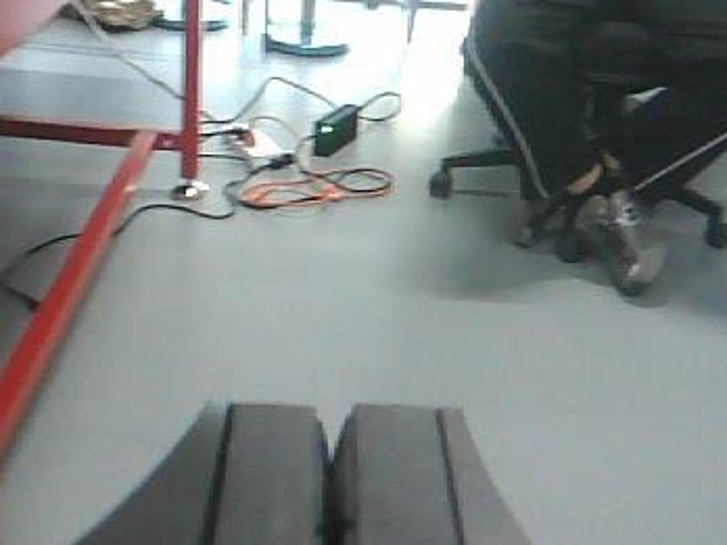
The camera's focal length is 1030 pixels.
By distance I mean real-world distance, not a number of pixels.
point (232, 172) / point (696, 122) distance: 1.0 m.
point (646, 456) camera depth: 1.6 m.
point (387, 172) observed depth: 2.4 m.
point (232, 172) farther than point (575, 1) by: 0.5 m.
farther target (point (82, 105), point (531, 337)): Point (82, 105).
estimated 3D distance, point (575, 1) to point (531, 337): 0.6 m.
